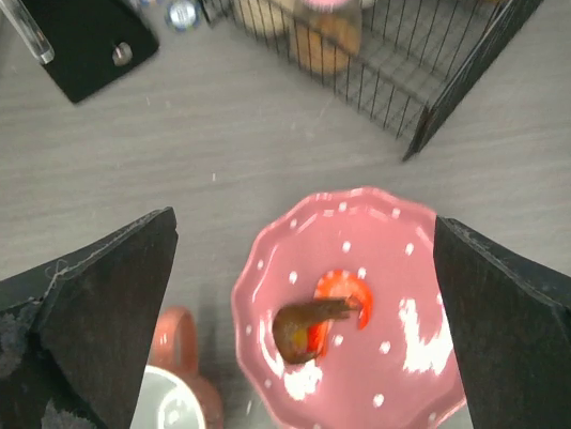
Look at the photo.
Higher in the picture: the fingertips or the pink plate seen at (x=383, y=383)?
the fingertips
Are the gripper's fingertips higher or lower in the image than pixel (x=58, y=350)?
higher
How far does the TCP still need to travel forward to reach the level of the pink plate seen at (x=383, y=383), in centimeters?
1.8
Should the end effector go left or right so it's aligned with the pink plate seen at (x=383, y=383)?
right
